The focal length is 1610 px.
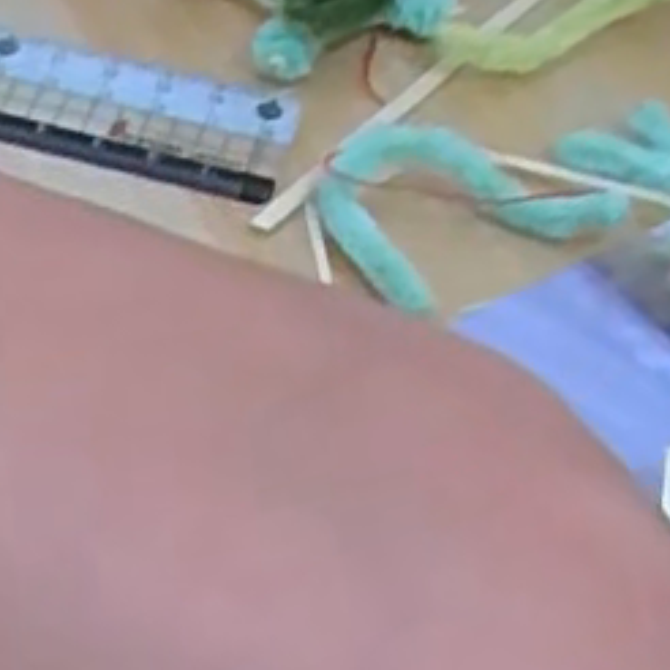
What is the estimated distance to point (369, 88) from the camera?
0.301 meters

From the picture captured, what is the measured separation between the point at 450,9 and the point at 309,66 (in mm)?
32

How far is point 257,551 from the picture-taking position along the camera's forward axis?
4.47 inches

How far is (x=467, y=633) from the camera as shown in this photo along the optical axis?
0.375ft

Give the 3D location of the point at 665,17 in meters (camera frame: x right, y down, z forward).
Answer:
(0.065, -0.062, 0.321)

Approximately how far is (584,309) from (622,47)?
0.082 meters

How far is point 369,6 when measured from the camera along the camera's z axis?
308mm

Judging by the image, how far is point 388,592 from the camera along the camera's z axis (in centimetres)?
11.3

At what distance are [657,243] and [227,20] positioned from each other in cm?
9.6

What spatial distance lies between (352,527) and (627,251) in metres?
0.163

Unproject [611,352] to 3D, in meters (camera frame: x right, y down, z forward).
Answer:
(0.043, 0.003, 0.252)

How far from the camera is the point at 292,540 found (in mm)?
114

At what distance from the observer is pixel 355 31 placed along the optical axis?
307 mm

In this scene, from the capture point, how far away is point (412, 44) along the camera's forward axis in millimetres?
313

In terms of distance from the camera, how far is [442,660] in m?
0.113

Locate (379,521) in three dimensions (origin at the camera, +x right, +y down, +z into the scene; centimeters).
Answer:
(0.3, 1.4, 11.7)

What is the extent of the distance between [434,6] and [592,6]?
1.32 inches
